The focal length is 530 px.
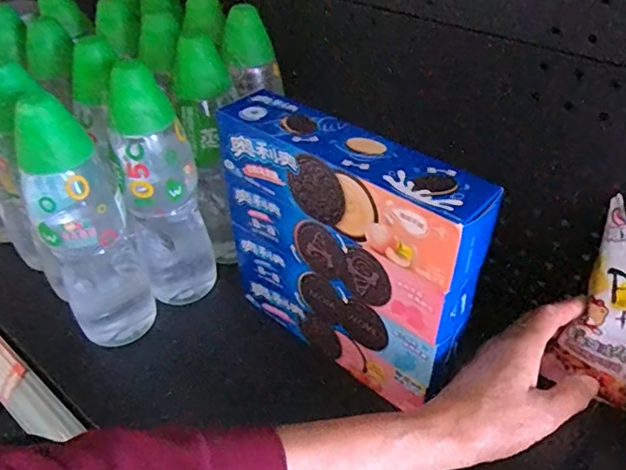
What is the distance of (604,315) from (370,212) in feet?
0.661

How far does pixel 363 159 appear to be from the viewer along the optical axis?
0.342 meters

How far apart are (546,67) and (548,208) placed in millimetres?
120

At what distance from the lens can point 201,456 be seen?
293 mm

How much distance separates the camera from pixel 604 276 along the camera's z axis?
39.1cm

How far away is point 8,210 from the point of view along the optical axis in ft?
1.833

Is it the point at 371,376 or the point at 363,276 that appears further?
the point at 371,376

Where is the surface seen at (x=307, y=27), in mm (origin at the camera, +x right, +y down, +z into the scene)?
(-5, -198, 506)

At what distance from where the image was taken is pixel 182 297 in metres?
0.549

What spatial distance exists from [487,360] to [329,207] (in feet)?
0.496

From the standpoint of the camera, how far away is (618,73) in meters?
0.366

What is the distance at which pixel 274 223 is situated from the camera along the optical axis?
16.91 inches

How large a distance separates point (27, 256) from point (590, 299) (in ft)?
1.846

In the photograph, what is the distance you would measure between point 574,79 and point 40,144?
1.278ft

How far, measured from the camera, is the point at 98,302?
1.735 feet

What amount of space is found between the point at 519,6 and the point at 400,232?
0.650 ft

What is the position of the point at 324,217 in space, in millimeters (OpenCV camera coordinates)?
(8, -12, 371)

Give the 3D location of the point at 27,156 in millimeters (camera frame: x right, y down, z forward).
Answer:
(-207, -57, 384)

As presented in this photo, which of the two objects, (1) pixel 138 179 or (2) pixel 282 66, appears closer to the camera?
(1) pixel 138 179

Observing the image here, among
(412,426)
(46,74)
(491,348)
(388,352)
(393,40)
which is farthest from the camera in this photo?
(46,74)

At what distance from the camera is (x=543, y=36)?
38.3 cm

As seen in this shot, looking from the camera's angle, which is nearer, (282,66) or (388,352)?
(388,352)

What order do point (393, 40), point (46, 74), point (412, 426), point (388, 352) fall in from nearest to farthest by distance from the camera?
point (412, 426) → point (388, 352) → point (393, 40) → point (46, 74)
